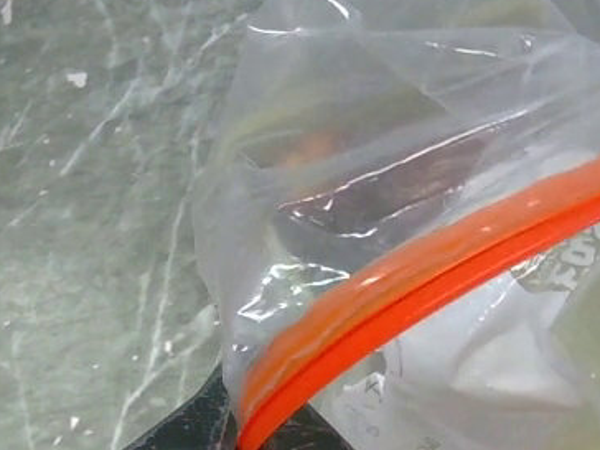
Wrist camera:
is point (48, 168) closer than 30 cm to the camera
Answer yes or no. No.
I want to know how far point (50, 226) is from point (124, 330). 8.1 cm.
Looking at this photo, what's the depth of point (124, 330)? 37.4 cm.
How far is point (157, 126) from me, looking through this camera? 42.3 cm.
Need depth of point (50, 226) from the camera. 39.3 cm.
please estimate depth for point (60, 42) 43.9 cm.
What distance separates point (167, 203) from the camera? 40.5 cm.
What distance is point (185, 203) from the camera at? 40.6 cm.
